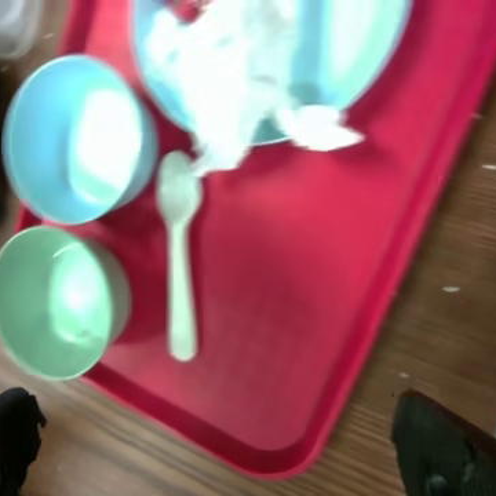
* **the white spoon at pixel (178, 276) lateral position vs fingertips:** left 2.8 centimetres
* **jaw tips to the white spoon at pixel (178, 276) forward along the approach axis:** 22.7 centimetres
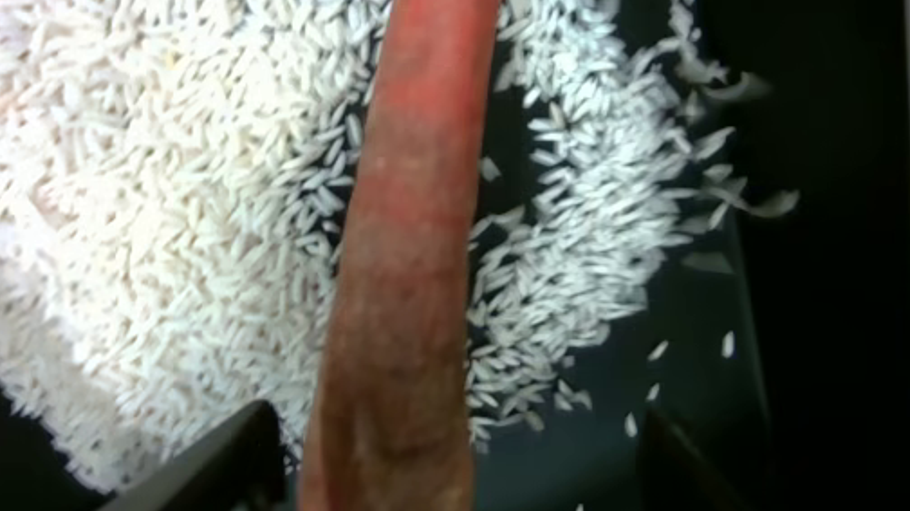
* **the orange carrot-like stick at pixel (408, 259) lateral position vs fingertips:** left 0.9 centimetres
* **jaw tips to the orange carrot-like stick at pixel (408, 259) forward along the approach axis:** 2.1 centimetres
